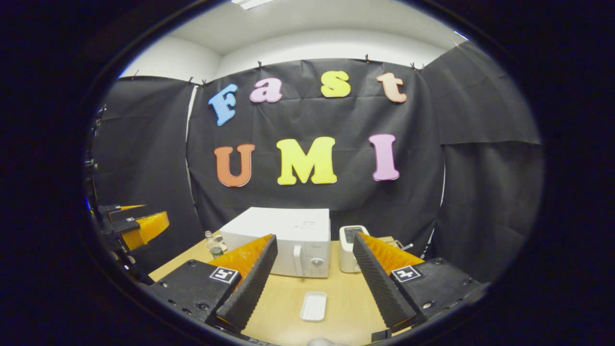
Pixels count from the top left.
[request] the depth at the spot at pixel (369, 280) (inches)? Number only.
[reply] 3.3
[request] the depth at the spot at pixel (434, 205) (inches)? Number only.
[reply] 31.5
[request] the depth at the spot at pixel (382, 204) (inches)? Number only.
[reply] 33.7
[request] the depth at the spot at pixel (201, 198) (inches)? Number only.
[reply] 38.6
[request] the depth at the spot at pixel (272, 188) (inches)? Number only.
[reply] 37.1
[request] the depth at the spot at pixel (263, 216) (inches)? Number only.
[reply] 24.8
